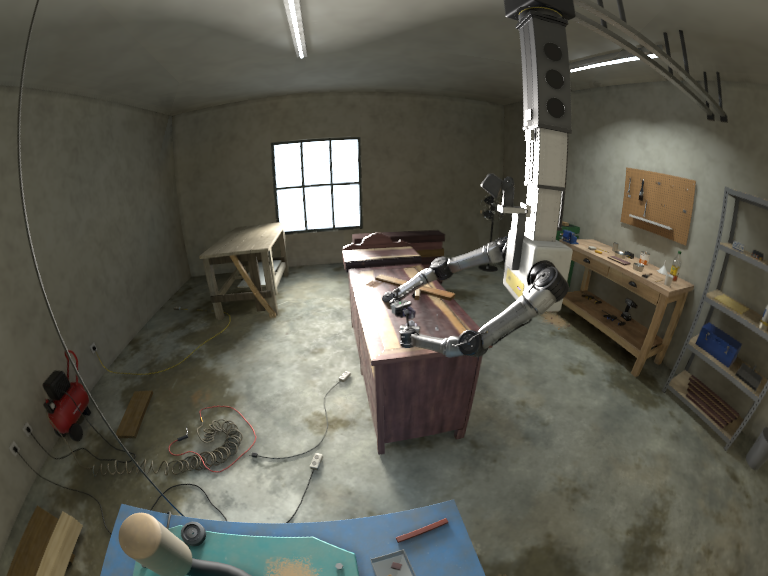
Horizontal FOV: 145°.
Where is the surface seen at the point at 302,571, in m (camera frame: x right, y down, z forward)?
(-0.229, 0.797, 0.563)

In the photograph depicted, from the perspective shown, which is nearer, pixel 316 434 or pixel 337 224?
pixel 316 434

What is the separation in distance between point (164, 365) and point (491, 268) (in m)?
4.581

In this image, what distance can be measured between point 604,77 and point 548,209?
9.063ft

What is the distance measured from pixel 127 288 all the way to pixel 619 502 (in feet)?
15.957

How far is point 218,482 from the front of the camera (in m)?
1.350

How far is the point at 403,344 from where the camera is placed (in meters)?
1.329

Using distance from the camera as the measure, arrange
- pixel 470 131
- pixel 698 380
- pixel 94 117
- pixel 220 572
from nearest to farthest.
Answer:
pixel 220 572 → pixel 698 380 → pixel 94 117 → pixel 470 131

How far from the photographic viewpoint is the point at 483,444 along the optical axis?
5.493 ft

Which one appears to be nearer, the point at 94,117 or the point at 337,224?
the point at 94,117

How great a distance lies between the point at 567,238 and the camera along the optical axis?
280.9 centimetres

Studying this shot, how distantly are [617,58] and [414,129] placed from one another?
3.322m

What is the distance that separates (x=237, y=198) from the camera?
427.6 cm

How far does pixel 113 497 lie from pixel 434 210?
17.708ft

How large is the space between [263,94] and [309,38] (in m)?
2.091

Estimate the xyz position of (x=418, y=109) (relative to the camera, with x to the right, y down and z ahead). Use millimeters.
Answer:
(553, -2861, 4255)

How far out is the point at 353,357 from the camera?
2.598 metres

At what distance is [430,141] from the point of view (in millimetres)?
4500

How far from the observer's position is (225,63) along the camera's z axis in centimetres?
211.6

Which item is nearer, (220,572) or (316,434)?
(220,572)

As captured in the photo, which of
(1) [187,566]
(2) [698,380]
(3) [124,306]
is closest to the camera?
(1) [187,566]

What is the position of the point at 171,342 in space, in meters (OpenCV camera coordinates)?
(-2.316, 0.594, 2.701)

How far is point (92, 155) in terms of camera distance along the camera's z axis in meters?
1.872
